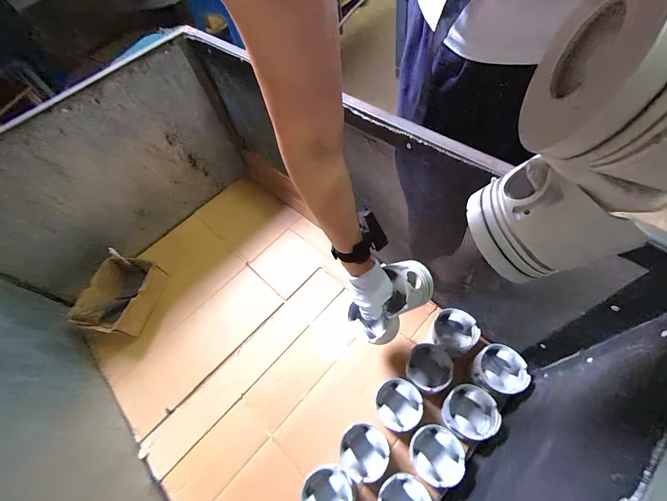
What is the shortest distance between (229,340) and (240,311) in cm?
9.3

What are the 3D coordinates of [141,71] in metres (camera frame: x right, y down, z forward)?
(-0.457, -0.425, 0.730)

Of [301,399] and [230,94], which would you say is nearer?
[301,399]

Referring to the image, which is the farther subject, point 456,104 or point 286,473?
point 286,473

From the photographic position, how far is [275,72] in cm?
26.8

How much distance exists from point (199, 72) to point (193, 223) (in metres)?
0.445

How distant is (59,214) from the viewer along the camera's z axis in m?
0.789

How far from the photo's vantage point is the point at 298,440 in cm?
66.1

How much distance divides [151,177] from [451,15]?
33.30 inches

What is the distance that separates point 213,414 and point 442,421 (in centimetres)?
49.8

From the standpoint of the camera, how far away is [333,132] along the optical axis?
1.110 ft

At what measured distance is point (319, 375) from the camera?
0.728m

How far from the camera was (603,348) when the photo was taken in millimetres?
436

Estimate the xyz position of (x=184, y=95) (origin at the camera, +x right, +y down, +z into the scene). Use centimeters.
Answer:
(-39.5, -41.2, 81.4)

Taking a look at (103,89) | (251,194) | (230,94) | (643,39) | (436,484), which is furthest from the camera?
(251,194)

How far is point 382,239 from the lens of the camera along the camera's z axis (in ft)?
1.720

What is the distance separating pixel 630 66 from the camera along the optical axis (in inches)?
4.91

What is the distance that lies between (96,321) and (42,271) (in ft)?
0.623

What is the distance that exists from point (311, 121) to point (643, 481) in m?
0.400

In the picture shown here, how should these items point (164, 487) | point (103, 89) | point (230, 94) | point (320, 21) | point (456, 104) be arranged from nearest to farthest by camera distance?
point (320, 21), point (456, 104), point (164, 487), point (103, 89), point (230, 94)

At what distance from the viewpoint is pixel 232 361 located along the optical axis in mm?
753

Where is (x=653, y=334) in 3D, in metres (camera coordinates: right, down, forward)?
(0.364, 0.096, 0.349)
